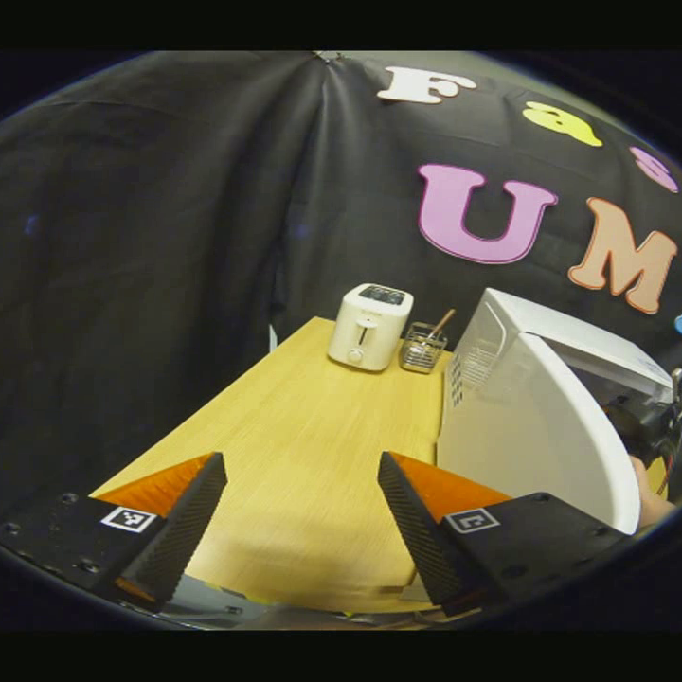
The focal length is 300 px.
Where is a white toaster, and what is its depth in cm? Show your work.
Position in the image: (375, 309)
Endpoints: (337, 315), (400, 336)
Apparent size = √((400 - 337)² + (336 - 315)²) = 66 px
Actual size ≈ 11.8 cm
Depth = focal length × actual size / apparent size = 300 × 11.8 / 66 = 53.6 cm
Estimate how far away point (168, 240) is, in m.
0.45
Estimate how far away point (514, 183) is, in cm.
43.6
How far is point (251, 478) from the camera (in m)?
0.29
